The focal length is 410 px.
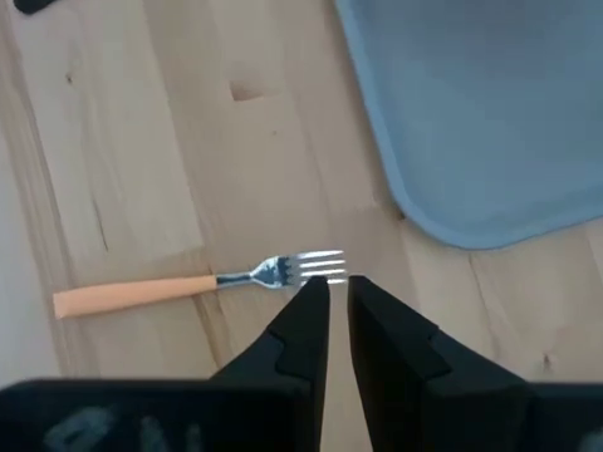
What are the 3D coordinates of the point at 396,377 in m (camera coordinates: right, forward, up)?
(0.017, 0.072, -0.027)

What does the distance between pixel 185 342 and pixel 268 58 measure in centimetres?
21.5

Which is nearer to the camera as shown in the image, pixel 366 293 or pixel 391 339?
pixel 391 339

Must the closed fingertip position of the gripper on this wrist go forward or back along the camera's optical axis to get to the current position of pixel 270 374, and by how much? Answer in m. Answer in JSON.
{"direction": "back", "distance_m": 0.051}

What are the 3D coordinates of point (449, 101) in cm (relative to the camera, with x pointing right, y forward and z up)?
(11.3, 30.9, 9.5)

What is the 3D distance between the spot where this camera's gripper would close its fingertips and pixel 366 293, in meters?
0.015

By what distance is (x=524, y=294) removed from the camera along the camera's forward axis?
0.305 m

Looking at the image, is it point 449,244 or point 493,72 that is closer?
point 449,244

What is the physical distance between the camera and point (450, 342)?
2.69 inches

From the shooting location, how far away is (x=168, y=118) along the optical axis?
0.296m

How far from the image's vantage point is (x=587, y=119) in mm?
314

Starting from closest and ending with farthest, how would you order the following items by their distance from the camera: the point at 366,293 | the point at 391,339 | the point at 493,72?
the point at 391,339, the point at 366,293, the point at 493,72

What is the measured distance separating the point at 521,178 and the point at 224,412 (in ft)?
1.083

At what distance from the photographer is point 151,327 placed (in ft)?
0.945

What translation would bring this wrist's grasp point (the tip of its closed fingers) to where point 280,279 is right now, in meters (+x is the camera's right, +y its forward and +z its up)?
(-0.026, 0.185, -0.020)

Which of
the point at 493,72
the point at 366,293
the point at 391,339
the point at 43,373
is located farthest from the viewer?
the point at 493,72

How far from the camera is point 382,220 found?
301 millimetres

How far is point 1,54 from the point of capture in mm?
291

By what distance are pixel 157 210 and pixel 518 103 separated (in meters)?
0.284

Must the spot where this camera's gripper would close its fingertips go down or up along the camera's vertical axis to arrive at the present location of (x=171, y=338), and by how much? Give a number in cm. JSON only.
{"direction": "down", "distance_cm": 6.1}

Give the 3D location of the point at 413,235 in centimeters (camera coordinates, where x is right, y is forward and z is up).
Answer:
(8.4, 30.2, -0.7)

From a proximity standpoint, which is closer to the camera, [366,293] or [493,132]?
[366,293]

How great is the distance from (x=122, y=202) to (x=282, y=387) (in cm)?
28.7

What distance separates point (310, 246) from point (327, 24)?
0.551ft

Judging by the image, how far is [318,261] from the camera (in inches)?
11.69

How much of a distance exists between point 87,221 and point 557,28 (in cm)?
38.6

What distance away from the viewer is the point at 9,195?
0.286m
